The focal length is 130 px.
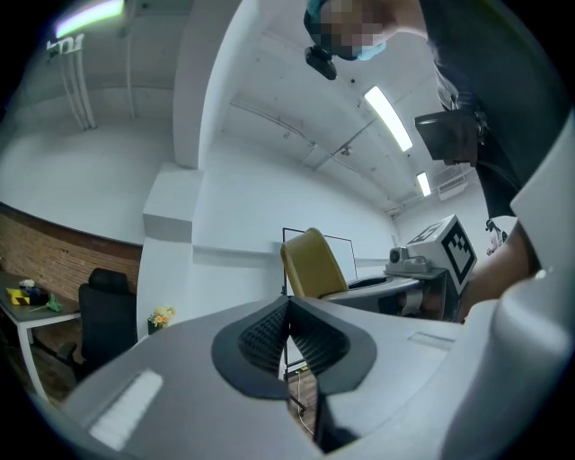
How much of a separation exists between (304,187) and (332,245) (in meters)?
0.958

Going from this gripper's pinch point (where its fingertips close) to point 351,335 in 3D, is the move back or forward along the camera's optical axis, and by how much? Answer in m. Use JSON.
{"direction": "back", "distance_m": 0.060}

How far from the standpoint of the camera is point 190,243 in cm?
98.4

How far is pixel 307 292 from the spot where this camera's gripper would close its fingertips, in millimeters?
28

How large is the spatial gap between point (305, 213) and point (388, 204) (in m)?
3.163

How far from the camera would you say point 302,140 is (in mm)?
1792

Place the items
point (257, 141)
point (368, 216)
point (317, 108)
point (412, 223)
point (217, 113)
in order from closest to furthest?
point (217, 113) → point (317, 108) → point (257, 141) → point (368, 216) → point (412, 223)

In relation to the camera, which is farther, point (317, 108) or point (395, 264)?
point (317, 108)

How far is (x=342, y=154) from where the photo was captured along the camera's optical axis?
1775 millimetres

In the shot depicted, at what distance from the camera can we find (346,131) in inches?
68.94

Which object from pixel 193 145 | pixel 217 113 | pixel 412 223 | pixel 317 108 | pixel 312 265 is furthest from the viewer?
pixel 412 223

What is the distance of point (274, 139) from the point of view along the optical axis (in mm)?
1764

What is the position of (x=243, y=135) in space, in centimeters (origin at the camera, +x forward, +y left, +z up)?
(164.9, 63.3, 134.7)

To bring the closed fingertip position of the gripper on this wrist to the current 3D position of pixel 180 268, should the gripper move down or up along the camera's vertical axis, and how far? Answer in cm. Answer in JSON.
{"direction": "down", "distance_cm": 24.8}

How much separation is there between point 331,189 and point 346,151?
0.777 meters

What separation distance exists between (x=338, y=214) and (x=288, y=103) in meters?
1.837

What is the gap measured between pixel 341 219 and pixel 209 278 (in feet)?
6.884

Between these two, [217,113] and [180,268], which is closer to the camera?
[180,268]

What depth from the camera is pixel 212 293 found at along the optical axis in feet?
3.587

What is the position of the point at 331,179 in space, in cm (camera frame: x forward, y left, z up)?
(248.8, -84.6, 98.9)

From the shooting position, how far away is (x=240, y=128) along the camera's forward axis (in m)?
1.552

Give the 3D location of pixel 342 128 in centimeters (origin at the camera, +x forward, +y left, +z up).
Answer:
(170.5, -84.1, 156.0)

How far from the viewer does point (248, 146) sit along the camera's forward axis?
1667 mm

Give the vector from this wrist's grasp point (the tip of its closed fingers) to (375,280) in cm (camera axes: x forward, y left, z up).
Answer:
(4.1, -10.6, -1.2)

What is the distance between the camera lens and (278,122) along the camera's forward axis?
1.514m

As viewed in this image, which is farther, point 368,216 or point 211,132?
point 368,216

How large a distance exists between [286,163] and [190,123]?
1.473m
